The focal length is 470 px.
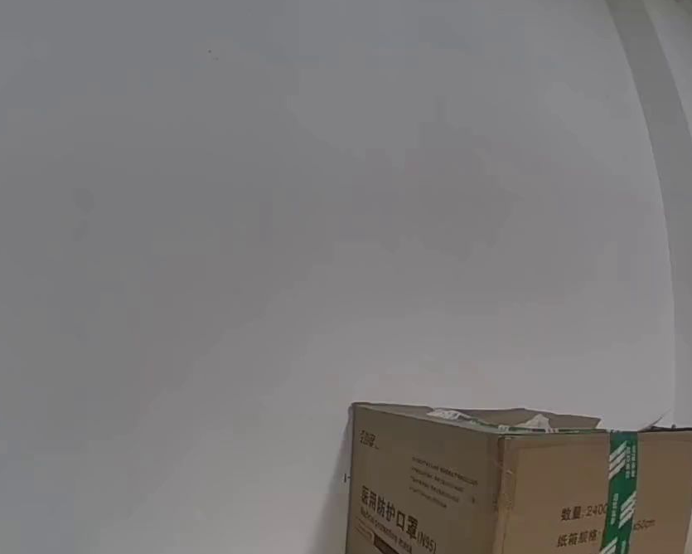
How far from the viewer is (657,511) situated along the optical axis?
26.30 inches

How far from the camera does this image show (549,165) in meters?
1.54

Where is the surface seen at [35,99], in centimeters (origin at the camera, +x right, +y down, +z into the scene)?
(-78.4, -52.6, 103.4)

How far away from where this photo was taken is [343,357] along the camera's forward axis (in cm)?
117.0

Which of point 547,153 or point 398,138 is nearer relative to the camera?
point 398,138

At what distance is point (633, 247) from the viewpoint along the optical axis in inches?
64.22

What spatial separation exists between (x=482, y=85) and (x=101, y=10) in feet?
3.91

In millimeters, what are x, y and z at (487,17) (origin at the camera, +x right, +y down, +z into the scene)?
(551, -983, 1593)

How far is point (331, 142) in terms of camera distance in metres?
1.28

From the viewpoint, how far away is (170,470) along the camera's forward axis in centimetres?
97.1

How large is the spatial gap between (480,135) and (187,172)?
89.4 cm

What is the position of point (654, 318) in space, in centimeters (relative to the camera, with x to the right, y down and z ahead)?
(121.8, 8.9, 163.0)

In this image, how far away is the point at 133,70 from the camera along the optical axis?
1.14m

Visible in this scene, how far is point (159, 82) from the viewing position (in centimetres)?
115.5

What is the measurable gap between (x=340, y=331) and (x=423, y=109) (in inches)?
28.74

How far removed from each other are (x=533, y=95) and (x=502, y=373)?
986mm

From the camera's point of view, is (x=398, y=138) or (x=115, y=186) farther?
(x=398, y=138)

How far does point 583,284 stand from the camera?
4.922 ft

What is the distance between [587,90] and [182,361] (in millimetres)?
1786

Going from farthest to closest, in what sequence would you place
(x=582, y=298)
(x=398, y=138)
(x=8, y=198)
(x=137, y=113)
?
(x=582, y=298) → (x=398, y=138) → (x=137, y=113) → (x=8, y=198)

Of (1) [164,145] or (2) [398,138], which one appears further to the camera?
(2) [398,138]

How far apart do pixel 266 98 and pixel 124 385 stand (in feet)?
2.75

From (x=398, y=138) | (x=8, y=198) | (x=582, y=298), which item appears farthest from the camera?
(x=582, y=298)
